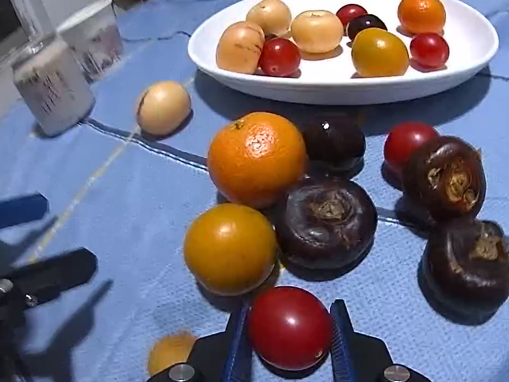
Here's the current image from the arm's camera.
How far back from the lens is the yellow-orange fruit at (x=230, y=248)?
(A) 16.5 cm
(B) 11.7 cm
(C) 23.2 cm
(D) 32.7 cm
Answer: B
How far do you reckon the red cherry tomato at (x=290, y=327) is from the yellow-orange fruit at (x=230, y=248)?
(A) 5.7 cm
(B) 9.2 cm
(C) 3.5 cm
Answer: C
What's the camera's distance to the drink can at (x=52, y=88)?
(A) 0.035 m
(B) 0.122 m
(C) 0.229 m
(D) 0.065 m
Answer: C
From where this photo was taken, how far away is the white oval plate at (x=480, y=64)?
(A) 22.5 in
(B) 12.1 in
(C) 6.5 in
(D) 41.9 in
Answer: C
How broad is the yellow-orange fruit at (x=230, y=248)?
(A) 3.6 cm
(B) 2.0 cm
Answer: A
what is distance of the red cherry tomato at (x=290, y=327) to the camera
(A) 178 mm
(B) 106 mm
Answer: B
